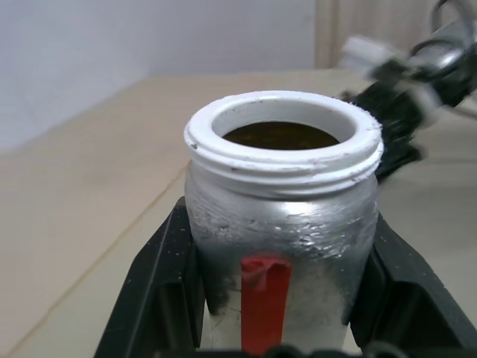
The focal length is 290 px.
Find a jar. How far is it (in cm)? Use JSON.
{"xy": [299, 208], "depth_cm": 5.5}
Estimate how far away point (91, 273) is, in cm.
27.2
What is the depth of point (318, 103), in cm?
6.9
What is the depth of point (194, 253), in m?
0.066
